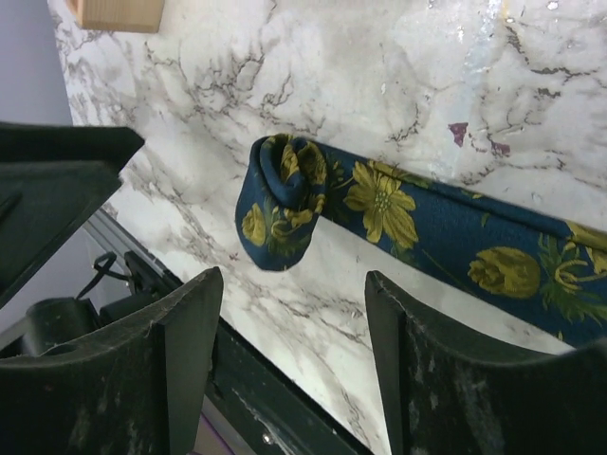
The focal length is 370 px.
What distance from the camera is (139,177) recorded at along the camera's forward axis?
386mm

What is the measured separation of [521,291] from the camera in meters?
0.130

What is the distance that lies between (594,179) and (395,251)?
0.252 feet

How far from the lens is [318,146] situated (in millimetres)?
190

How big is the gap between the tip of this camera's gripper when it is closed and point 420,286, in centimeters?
6.7

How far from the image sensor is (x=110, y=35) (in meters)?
0.339

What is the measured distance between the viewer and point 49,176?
5.62 inches

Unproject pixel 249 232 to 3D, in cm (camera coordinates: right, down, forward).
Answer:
(-2.6, 0.1, 17.3)

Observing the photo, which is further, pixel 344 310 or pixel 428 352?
pixel 344 310

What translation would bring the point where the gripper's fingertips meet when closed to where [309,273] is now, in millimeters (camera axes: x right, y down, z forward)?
(8, 8, 85)

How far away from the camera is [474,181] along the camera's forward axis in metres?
0.145

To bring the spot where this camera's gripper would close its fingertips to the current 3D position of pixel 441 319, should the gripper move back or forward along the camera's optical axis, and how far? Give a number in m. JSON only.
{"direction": "back", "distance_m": 0.058}

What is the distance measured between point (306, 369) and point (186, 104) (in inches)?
8.48

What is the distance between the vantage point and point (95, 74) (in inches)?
15.38

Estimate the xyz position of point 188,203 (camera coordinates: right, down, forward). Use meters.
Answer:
(-0.103, -0.023, 0.324)

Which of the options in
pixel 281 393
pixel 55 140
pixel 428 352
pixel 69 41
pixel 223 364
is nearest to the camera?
pixel 428 352

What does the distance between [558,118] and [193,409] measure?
0.148 m

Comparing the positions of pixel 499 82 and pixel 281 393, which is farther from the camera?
pixel 281 393

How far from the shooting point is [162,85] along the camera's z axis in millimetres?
296

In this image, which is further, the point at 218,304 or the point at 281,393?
the point at 281,393

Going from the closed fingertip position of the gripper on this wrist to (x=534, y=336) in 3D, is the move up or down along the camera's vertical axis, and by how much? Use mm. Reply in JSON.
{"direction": "down", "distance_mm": 23}

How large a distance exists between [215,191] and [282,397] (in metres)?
0.177

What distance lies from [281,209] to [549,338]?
0.381 ft

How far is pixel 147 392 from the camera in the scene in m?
0.081

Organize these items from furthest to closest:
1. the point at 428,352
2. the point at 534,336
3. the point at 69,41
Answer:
1. the point at 69,41
2. the point at 534,336
3. the point at 428,352

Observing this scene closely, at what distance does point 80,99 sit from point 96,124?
49 mm

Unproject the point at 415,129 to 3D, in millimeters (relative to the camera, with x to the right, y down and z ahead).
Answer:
(46, -43, 157)
